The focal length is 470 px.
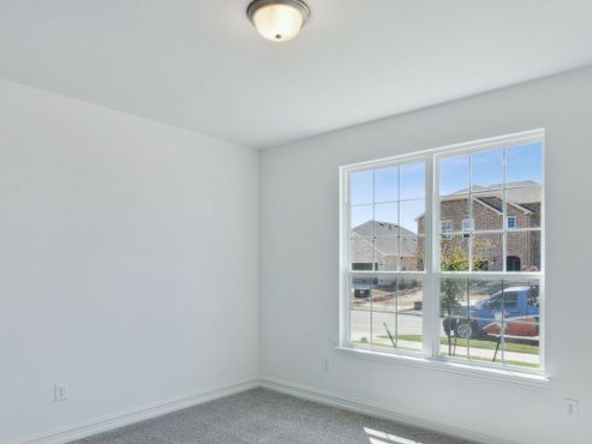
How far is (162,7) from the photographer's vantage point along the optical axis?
2.44 meters

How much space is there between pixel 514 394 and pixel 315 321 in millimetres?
1883

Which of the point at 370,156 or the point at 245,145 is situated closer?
the point at 370,156

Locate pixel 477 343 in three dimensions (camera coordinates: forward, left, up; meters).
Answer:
(3.53, -1.39, -0.94)

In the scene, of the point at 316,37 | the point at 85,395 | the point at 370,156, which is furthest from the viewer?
the point at 370,156

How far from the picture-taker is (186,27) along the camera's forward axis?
8.61 feet

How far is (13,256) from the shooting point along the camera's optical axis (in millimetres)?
3272

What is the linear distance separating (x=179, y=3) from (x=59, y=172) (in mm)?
1805

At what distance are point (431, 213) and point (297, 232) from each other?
4.61 feet

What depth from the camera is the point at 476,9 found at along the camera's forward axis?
2.42m

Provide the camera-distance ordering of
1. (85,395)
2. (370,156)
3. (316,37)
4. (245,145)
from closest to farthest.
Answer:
(316,37) → (85,395) → (370,156) → (245,145)

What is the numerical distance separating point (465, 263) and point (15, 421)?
3.45 meters

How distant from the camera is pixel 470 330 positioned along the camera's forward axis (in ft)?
11.7

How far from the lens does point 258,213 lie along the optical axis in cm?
511

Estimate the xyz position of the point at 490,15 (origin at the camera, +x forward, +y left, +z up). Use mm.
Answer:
(2478, -979, 1029)

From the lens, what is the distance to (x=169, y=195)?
429 cm

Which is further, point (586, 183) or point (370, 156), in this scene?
point (370, 156)

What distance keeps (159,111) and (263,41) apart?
1517mm

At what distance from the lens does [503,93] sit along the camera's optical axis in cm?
344

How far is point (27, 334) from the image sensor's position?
10.8 ft

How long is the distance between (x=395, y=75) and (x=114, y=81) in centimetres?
190

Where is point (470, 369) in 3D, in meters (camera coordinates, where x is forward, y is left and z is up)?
(3.43, -1.30, -1.11)

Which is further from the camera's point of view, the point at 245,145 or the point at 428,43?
the point at 245,145
